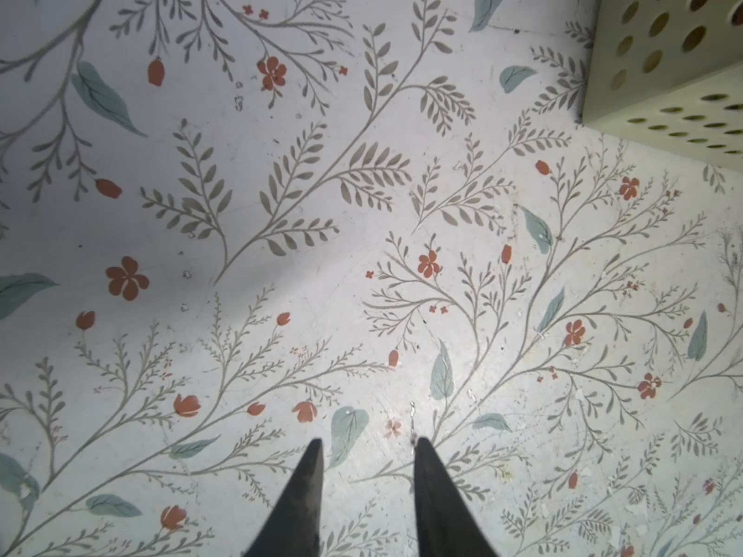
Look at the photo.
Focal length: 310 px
Say the move that gets the fingers lined up with the green basket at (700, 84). Answer: Adjust 13.2 cm right and 9.7 cm up.
How far does the arm still need to advance before the fingertips are even with the green basket? Answer: 7.8 cm.
